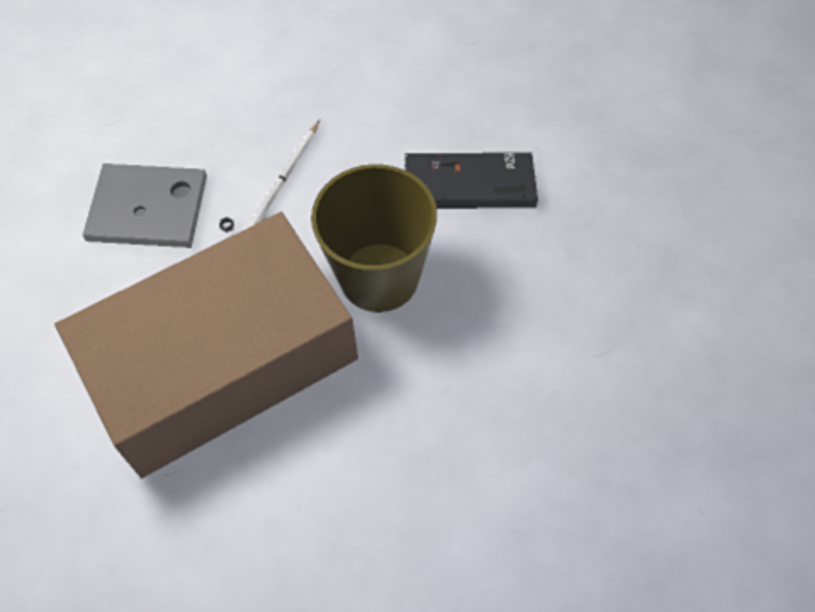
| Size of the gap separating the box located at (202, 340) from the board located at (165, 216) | 4.6 cm |
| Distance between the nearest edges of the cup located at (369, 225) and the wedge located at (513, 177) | 3.0 cm |
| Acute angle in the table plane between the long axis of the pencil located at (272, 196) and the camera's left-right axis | 65 deg |
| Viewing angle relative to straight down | 28 deg |
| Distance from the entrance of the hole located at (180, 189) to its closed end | 0.7 cm |
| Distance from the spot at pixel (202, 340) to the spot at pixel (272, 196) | 15.6 cm |
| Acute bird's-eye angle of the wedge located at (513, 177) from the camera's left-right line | 0 deg |
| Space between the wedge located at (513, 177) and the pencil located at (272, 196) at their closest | 6.9 cm |
